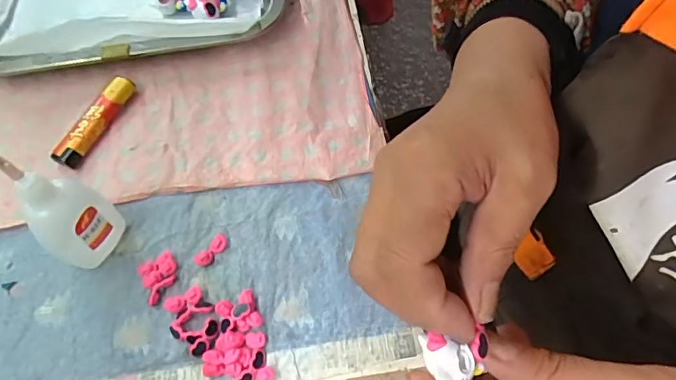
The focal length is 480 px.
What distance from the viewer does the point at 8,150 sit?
370 mm

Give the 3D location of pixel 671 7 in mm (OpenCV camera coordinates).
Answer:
(144, -79, 207)

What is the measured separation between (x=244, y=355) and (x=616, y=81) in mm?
244

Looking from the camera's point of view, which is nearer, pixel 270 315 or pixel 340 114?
pixel 270 315

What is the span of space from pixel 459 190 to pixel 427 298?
4.5cm

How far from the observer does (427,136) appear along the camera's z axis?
0.20 m

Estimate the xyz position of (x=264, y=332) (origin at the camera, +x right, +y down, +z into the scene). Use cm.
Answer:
(-4.5, 8.7, 29.3)

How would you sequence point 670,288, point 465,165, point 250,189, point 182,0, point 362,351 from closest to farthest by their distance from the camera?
1. point 465,165
2. point 670,288
3. point 362,351
4. point 250,189
5. point 182,0

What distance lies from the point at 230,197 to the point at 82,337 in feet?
0.42

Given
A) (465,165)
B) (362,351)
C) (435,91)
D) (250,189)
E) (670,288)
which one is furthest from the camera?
(435,91)

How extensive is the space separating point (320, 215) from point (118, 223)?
0.441 feet

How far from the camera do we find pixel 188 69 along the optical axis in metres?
0.39

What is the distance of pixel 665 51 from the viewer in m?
0.21

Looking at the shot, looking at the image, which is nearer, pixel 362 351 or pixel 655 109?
pixel 655 109

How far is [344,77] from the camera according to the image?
392 mm

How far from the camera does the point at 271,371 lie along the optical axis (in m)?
0.28

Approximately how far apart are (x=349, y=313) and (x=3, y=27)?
0.38 meters

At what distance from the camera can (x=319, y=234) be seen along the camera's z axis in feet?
1.05

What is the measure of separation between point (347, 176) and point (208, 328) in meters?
0.14

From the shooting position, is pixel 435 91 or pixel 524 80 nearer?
pixel 524 80

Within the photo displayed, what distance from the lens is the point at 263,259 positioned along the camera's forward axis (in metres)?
0.31

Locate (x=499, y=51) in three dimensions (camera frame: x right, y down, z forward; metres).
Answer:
(0.082, -0.070, 0.243)

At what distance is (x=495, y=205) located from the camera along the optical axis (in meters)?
0.21
